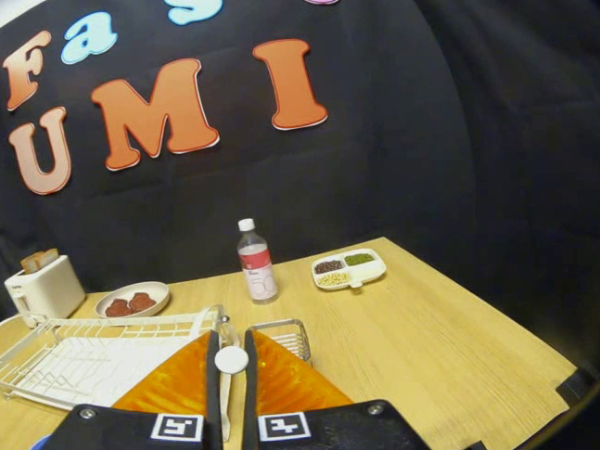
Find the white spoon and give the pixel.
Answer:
[230,371]

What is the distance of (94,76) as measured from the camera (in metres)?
0.640

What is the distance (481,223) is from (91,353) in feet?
3.416

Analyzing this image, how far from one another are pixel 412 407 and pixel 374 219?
25.81 inches

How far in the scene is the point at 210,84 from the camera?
0.706m

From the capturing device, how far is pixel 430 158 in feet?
2.702

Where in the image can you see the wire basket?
(287, 334)

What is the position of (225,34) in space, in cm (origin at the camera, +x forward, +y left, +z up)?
(67.6, 17.4, 61.1)

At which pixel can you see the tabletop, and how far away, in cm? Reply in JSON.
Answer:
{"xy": [443, 364], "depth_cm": 31.9}

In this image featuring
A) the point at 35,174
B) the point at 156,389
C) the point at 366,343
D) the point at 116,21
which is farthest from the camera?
the point at 35,174

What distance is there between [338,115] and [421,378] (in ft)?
2.369

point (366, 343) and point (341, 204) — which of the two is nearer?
point (366, 343)

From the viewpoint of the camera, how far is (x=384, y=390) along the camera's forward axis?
0.305 m

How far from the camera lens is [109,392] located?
1.028 ft

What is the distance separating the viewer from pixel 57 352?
1.300ft

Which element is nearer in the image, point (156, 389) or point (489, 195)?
point (156, 389)

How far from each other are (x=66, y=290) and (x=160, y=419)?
0.753 meters

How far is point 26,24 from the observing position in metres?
0.507

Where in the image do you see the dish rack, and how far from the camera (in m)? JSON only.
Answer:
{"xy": [82, 355], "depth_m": 0.398}

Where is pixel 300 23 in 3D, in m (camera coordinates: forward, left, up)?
(0.696, -0.041, 0.656)

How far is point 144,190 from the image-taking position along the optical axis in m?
0.749
